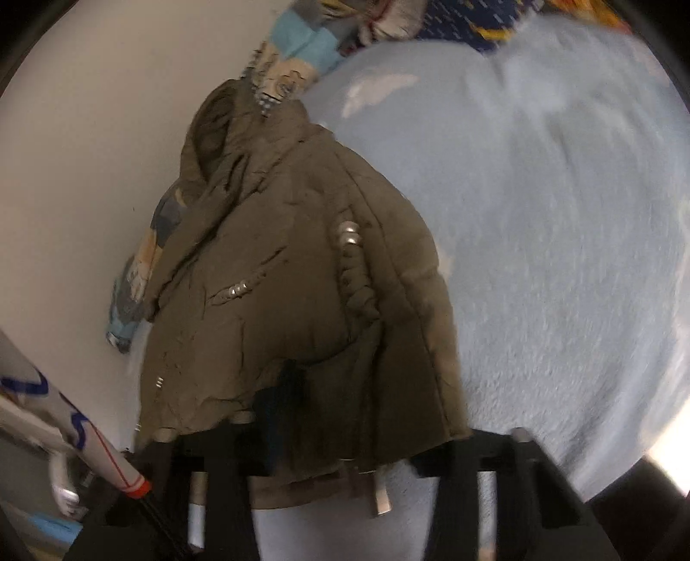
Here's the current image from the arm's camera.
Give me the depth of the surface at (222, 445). 6.4 centimetres
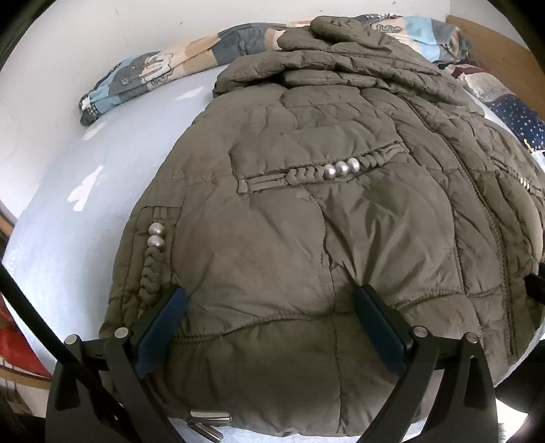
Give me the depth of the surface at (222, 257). 10.7 centimetres
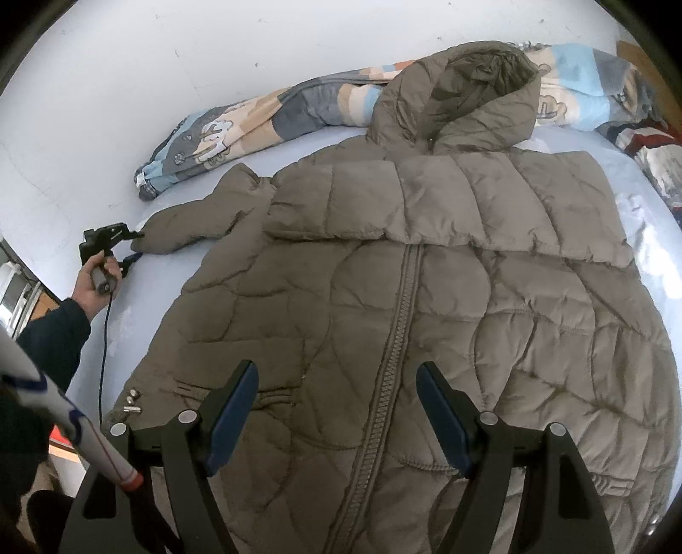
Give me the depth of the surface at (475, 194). 21.0 centimetres
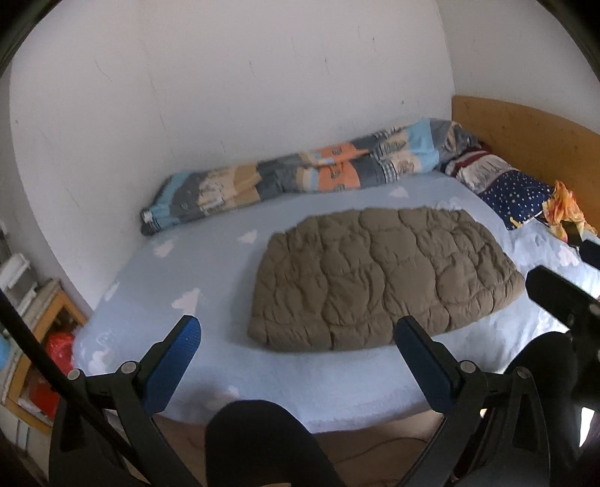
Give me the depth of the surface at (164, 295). 59.3 centimetres
